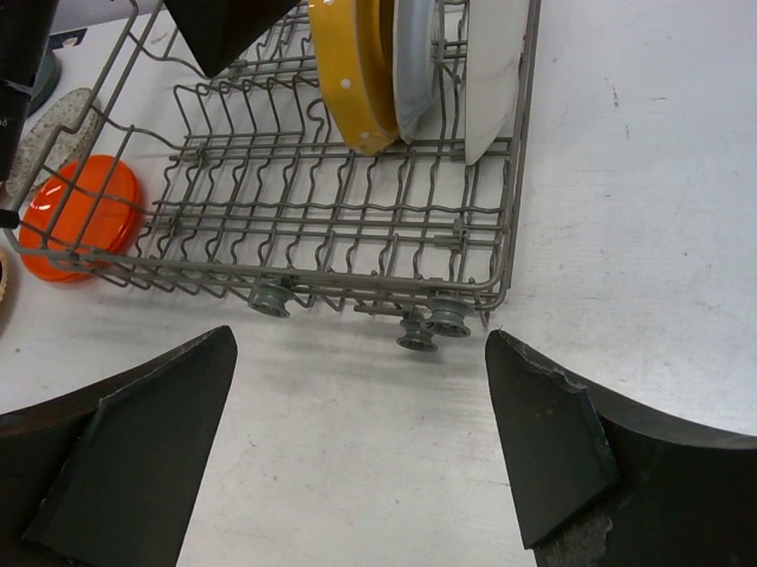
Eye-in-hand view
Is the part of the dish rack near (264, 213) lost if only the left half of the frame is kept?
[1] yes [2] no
2
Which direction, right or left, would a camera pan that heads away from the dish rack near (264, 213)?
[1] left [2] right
2
